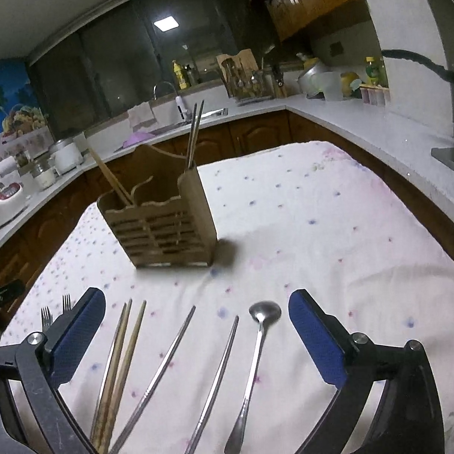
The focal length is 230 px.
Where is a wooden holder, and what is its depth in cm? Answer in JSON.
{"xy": [168, 224], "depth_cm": 31.3}
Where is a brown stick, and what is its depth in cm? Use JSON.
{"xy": [123, 373], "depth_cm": 21.6}
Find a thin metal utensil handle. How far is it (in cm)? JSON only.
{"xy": [162, 368], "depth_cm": 21.6}
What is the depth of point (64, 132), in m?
2.039
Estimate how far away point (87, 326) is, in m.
0.085
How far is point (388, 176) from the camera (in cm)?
34.8
